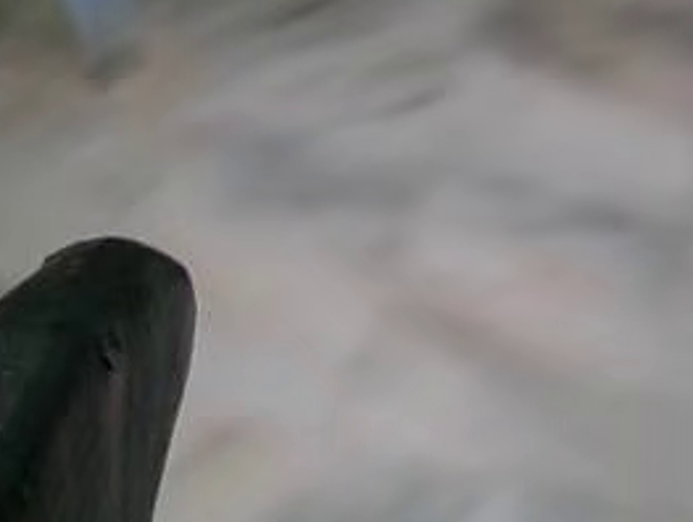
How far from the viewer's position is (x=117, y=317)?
0.266ft

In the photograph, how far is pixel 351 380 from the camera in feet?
2.931

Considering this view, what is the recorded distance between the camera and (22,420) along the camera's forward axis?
0.069m

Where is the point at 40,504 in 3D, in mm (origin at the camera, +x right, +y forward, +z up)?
(-18, 67, -15)

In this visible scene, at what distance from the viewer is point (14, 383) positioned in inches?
2.83

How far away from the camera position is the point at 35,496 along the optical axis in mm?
67

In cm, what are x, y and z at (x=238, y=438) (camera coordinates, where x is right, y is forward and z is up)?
(-8.3, 86.3, -14.0)

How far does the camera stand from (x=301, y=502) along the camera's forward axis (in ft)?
2.739

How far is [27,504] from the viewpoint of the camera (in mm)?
66

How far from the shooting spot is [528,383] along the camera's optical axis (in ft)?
2.924

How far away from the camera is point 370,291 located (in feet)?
3.113
